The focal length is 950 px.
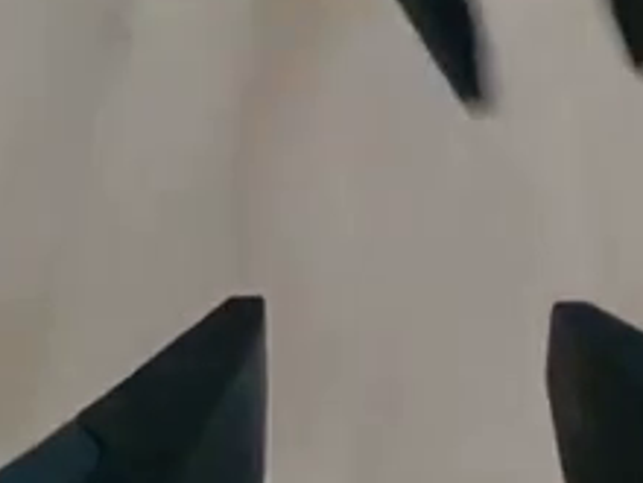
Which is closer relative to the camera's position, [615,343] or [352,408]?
[615,343]

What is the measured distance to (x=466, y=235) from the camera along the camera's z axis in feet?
1.127

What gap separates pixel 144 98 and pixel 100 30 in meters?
0.035

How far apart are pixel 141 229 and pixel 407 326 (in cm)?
9.4

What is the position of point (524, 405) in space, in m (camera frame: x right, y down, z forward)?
(0.066, 0.053, 0.312)

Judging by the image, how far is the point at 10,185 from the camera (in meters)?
0.307

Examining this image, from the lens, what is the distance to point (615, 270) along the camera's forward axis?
0.351 m

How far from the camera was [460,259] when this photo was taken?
337 mm

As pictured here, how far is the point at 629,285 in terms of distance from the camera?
350mm

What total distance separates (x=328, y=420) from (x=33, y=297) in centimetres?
9.8

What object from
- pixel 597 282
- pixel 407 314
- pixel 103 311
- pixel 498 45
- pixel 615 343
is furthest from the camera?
pixel 498 45

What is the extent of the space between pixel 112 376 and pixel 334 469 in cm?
7.1

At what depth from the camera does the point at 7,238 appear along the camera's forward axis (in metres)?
0.298

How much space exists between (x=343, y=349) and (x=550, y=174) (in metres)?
0.121

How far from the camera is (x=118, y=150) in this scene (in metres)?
0.326

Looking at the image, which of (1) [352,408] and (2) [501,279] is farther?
(2) [501,279]

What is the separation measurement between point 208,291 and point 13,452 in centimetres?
7.7

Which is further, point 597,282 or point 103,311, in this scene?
point 597,282

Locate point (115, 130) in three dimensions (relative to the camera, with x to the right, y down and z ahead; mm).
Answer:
(-72, -39, 330)

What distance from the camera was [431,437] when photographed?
0.298m

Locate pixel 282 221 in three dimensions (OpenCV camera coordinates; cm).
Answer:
(-1.4, -0.7, 32.7)

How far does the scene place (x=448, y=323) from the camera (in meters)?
0.322

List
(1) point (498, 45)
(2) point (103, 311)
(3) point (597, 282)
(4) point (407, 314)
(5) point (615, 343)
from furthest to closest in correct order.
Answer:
(1) point (498, 45) > (3) point (597, 282) > (4) point (407, 314) > (2) point (103, 311) > (5) point (615, 343)
